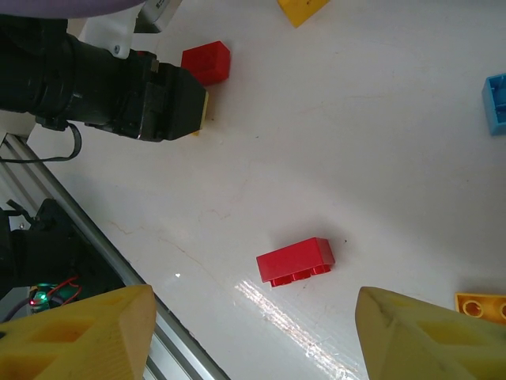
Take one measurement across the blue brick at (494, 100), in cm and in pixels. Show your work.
Real size ≈ 3.5 cm
Opposite edges: (494, 76), (494, 135)
Size in pixels = 135 − 76 = 59 px
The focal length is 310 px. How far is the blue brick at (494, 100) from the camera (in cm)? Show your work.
Distance from the camera = focal length × real size / size in pixels = 310 × 3.5 / 59 = 18.4 cm
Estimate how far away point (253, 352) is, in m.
0.250
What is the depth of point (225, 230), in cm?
28.5
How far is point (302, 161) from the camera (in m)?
0.261
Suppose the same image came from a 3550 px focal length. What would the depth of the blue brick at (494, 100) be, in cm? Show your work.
Distance from the camera = focal length × real size / size in pixels = 3550 × 3.5 / 59 = 210.6 cm
